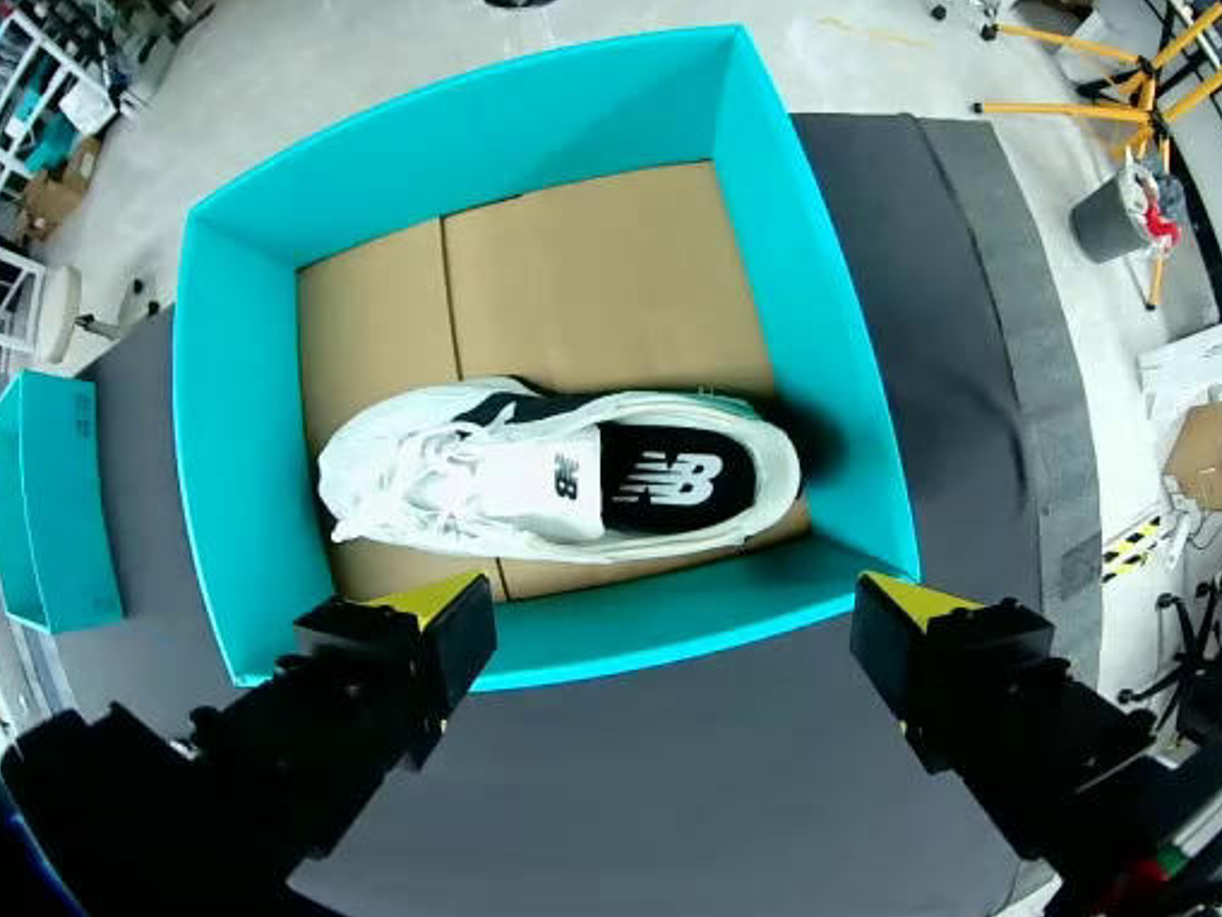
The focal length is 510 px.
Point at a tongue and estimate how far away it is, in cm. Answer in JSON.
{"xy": [538, 488], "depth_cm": 22.8}
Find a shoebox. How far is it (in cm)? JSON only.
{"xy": [586, 214], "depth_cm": 34.2}
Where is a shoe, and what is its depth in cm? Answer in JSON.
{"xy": [490, 466], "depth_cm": 23.2}
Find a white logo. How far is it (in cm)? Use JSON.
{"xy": [673, 483], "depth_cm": 27.8}
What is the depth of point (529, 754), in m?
0.301
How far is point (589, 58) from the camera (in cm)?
22.1
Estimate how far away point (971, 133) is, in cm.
38.3
